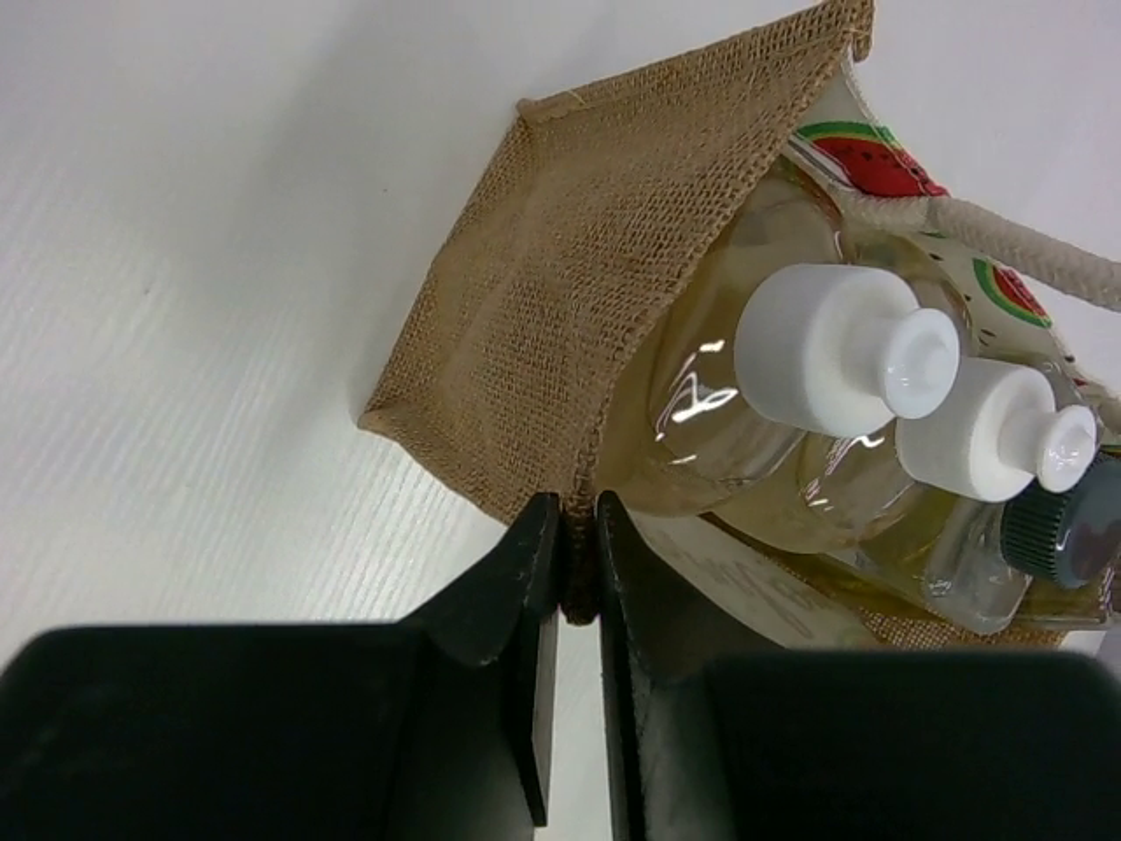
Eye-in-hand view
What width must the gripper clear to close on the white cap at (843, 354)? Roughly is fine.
4 centimeters
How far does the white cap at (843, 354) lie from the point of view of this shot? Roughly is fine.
12 centimeters
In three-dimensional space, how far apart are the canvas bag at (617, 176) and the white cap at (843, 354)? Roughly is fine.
8 centimeters
